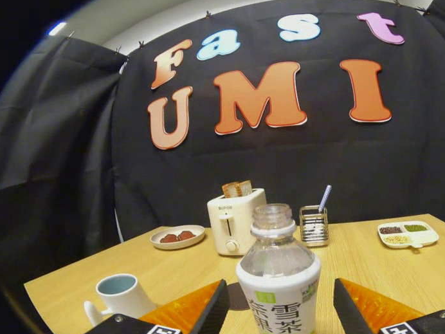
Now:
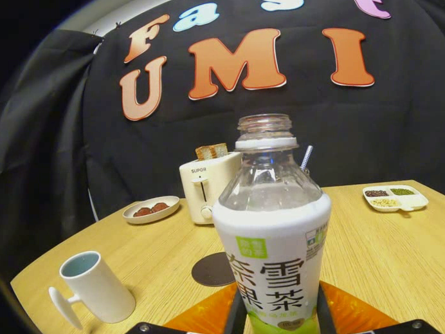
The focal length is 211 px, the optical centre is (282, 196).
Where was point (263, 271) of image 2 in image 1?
[273, 309]
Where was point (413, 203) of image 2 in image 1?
[423, 239]
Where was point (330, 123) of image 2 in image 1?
[349, 160]
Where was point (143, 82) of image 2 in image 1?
[170, 111]
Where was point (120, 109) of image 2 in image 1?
[149, 136]
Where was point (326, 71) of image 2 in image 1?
[344, 107]
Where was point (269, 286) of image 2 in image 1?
[277, 318]
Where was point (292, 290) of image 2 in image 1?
[293, 320]
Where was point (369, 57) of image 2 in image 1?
[385, 90]
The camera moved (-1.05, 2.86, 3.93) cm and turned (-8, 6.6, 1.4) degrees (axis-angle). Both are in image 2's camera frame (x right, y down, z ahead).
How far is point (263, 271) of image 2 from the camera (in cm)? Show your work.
Match in image 1: (273, 309)
Lens distortion: too large to triangulate
Depth ≈ 9.0 cm
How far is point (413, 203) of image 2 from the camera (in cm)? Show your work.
Match in image 1: (423, 239)
Lens distortion: too large to triangulate
Depth ≈ 39.2 cm
